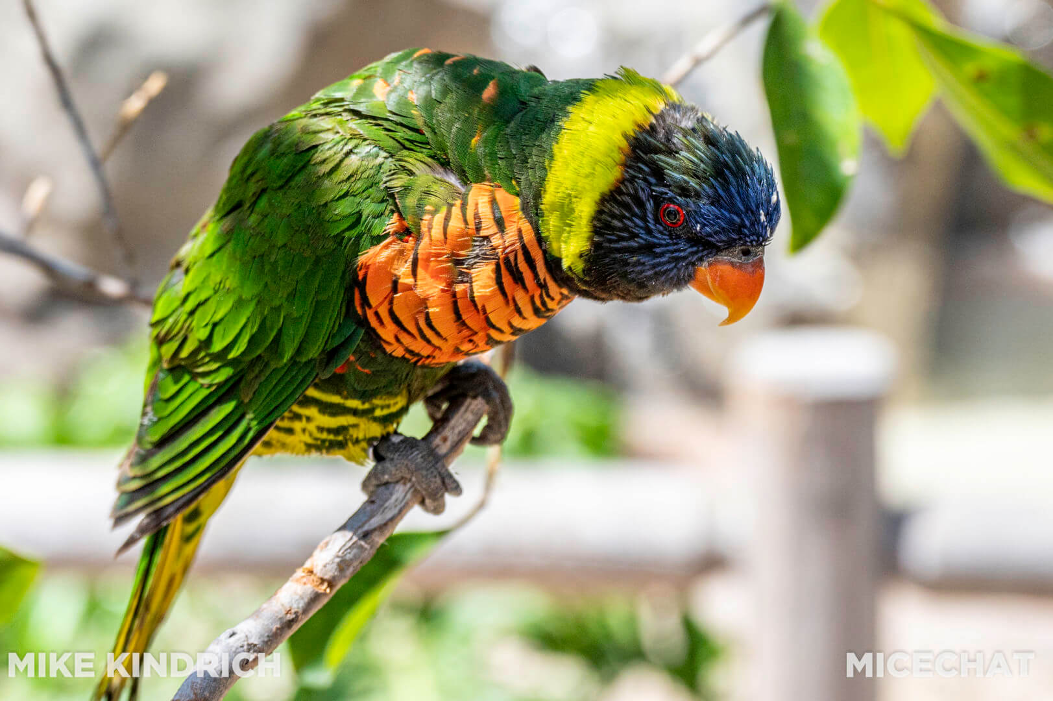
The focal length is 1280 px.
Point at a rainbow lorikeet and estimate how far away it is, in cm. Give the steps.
Location: (412, 275)
Opposite edges: (122, 465), (691, 106)
Span in pixels = √((691 - 122)² + (465 - 106)²) = 673 px
Physical span ≈ 19.2 cm
Distance = focal length × physical span / span in pixels = 1280 × 19.2 / 673 = 36.5 cm
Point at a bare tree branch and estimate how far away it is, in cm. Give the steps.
Location: (326, 567)
Opposite edges: (189, 700), (484, 403)
Span in pixels = √((484 - 189)² + (700 - 403)²) = 419 px
Physical span ≈ 10.9 cm
Distance = focal length × physical span / span in pixels = 1280 × 10.9 / 419 = 33.3 cm
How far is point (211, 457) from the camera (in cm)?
38.1
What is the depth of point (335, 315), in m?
0.37
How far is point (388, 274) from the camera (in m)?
0.36
